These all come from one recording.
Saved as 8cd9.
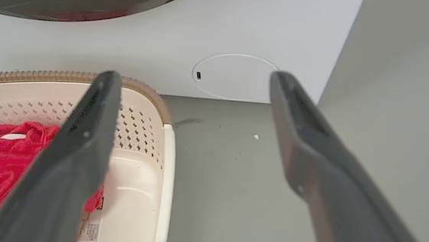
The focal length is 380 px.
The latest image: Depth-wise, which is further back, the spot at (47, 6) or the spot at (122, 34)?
The spot at (122, 34)
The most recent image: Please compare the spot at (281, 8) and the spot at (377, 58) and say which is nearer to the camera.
The spot at (281, 8)
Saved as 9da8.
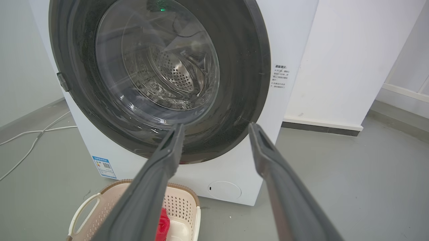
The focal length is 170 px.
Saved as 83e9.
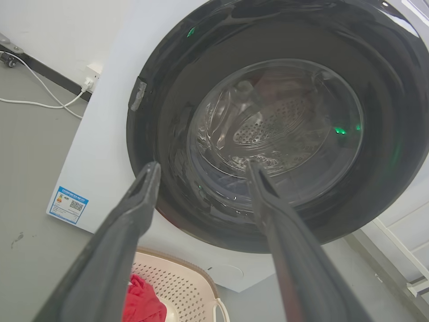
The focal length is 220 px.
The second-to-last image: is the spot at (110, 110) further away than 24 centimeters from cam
Yes
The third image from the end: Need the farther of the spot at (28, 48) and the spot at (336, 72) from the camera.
The spot at (336, 72)
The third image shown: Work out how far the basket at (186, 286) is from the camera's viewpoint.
Approximately 55.9 centimeters
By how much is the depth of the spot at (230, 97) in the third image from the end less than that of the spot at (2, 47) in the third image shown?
30.8 centimeters
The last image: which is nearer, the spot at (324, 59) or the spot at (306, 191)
The spot at (324, 59)
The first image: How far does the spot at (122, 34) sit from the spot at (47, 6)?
Approximately 10.1 centimeters
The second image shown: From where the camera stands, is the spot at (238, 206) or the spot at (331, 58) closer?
The spot at (238, 206)
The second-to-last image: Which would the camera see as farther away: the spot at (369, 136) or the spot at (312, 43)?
The spot at (369, 136)
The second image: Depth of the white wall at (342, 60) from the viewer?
Approximately 81.1 centimeters
